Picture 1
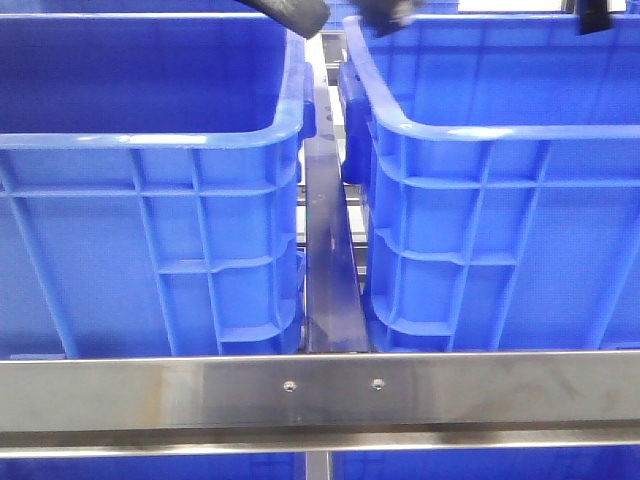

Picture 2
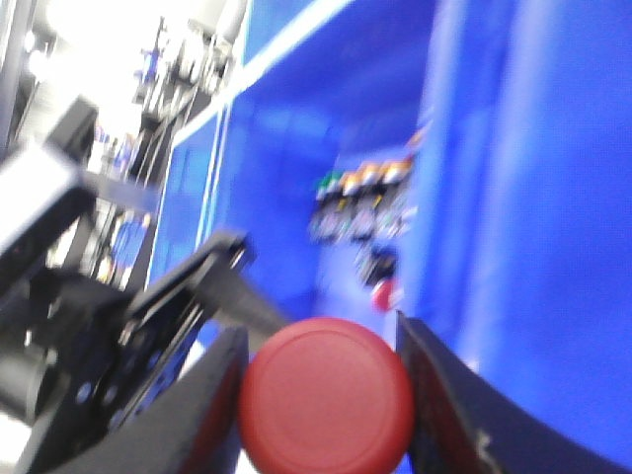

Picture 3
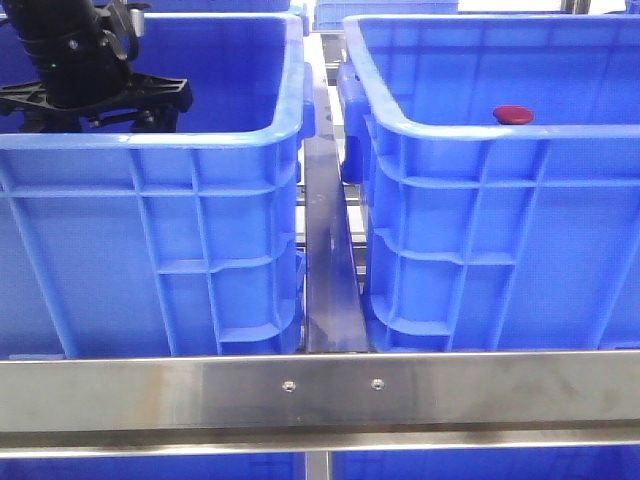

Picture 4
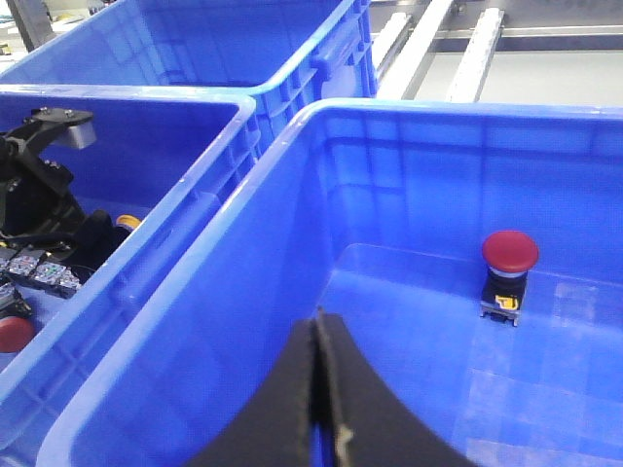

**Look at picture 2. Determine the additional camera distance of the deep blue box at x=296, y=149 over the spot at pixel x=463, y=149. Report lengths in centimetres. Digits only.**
41.8

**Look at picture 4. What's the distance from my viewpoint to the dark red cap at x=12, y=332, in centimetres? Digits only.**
45.6

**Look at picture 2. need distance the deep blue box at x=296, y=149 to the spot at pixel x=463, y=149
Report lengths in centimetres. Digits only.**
43.4

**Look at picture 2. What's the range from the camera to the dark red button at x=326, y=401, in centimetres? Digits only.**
9.3

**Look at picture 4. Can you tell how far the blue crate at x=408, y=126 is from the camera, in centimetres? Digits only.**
35.8

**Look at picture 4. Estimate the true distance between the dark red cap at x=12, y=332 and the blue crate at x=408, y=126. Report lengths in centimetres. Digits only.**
41.0

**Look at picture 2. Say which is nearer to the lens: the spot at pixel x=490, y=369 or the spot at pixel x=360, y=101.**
spot at pixel x=490, y=369

